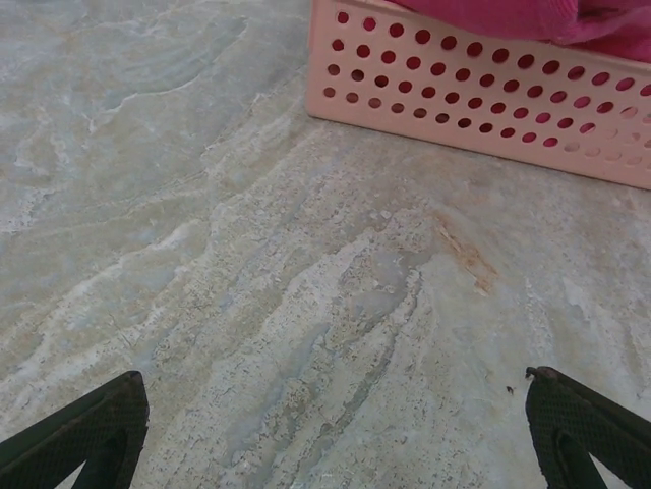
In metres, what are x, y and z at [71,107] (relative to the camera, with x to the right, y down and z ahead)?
(-0.155, -0.083, 0.238)

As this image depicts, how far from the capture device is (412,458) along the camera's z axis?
0.491 ft

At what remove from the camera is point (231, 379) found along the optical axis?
0.157 m

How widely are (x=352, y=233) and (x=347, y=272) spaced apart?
0.084 feet

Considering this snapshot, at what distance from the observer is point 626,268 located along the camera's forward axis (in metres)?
0.233

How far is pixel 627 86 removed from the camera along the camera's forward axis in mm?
234

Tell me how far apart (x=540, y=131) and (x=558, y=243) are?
3.09 inches

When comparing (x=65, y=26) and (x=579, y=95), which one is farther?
(x=65, y=26)

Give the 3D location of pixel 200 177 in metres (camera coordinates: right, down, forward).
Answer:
(-0.071, -0.037, 0.220)

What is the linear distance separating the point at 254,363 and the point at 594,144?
10.18 inches

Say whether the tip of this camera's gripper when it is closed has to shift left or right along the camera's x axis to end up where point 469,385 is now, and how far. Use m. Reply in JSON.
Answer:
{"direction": "right", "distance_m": 0.058}

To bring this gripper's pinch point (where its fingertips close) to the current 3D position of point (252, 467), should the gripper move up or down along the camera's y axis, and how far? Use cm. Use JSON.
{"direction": "down", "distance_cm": 4.3}

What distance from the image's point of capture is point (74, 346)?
0.506ft

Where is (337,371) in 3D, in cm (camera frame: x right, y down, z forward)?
(0.3, 5.2, 16.6)

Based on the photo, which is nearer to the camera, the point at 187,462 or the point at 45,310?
the point at 187,462

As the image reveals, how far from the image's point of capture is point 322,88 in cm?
25.6

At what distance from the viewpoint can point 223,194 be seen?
0.707ft

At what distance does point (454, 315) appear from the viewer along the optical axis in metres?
0.192

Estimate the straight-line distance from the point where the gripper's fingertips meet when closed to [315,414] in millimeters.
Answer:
67

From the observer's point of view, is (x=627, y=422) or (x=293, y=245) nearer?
(x=627, y=422)

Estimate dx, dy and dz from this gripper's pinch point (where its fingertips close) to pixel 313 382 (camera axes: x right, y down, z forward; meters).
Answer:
(-0.008, 0.020, 0.067)

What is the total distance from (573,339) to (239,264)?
167 millimetres

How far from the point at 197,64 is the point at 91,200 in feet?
0.469

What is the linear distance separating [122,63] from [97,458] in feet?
0.896

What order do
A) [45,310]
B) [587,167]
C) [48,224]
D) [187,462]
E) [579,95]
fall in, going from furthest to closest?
[587,167], [579,95], [48,224], [45,310], [187,462]

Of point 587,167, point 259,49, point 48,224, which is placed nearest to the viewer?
point 48,224

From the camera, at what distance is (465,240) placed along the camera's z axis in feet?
0.736
